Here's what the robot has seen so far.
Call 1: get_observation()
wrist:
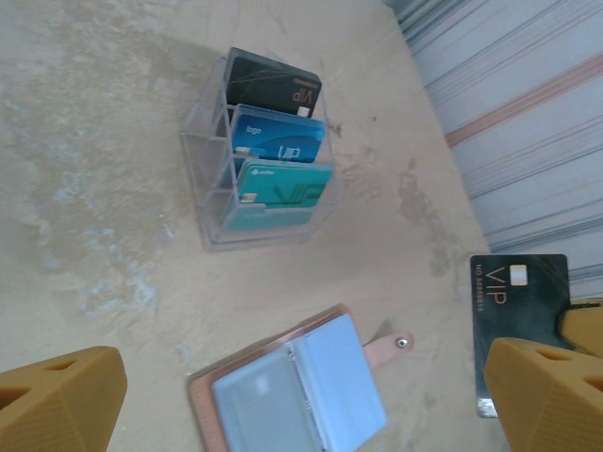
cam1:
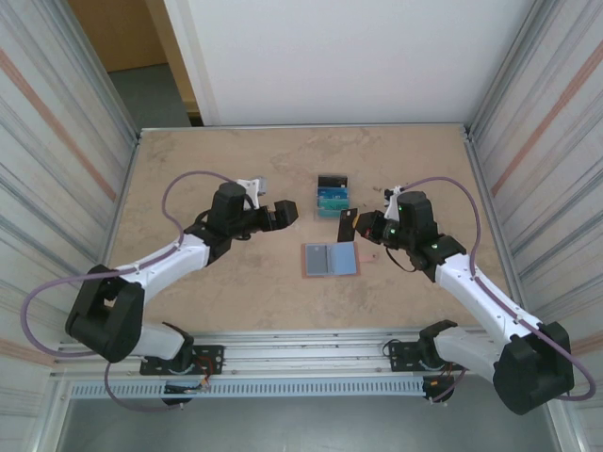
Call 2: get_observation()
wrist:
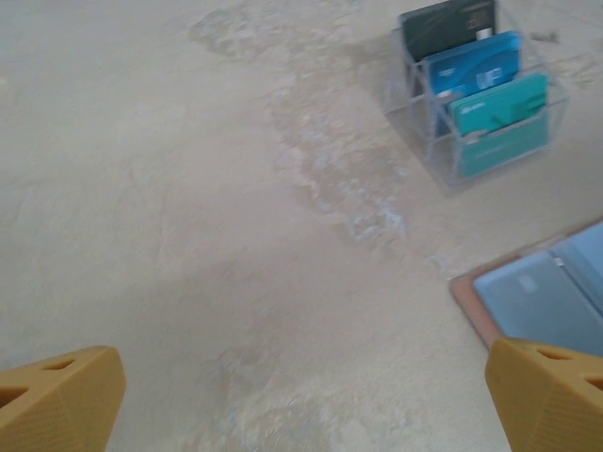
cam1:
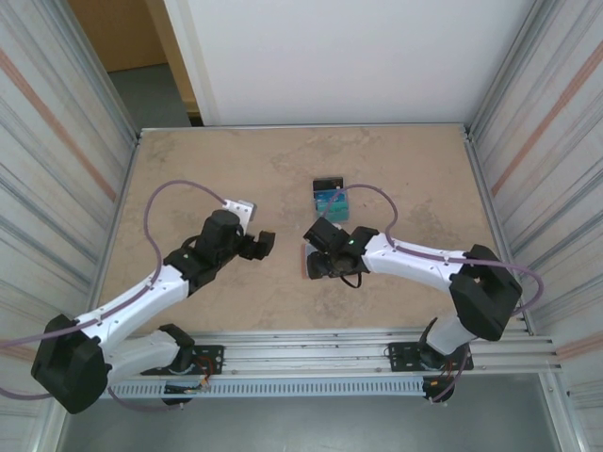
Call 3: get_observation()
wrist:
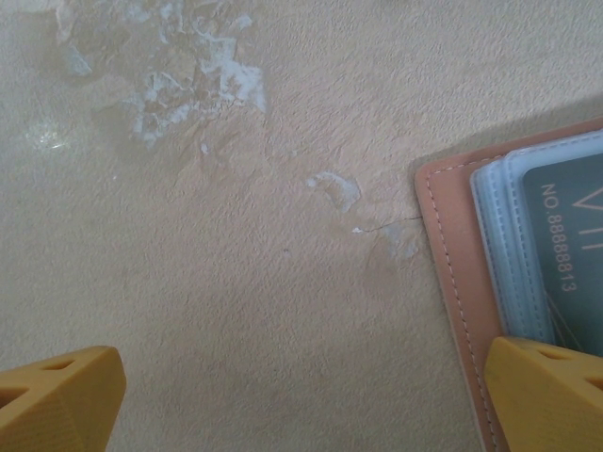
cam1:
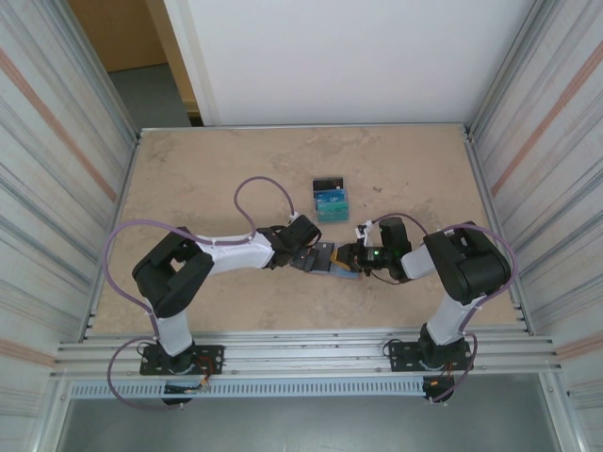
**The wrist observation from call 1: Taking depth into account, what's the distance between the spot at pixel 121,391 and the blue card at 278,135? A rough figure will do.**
Measured in 3D, the distance from the spot at pixel 121,391 to the blue card at 278,135 is 0.21 metres.

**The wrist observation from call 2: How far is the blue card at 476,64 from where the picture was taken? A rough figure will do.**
The distance from the camera to the blue card at 476,64 is 0.28 metres.

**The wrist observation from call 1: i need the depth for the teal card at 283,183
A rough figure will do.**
Looking through the camera, the teal card at 283,183 is about 0.27 metres away.

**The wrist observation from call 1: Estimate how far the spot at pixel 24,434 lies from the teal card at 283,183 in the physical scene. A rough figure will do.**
The straight-line distance between the teal card at 283,183 and the spot at pixel 24,434 is 0.22 metres.

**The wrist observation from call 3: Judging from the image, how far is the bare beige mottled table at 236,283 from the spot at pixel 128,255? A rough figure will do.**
In the real scene, the bare beige mottled table at 236,283 and the spot at pixel 128,255 are separated by 0.03 metres, point to point.

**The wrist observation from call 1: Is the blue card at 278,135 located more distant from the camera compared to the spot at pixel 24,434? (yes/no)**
Yes.

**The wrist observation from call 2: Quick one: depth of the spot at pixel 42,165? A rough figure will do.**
Relative to the camera, the spot at pixel 42,165 sits at a depth of 0.29 metres.

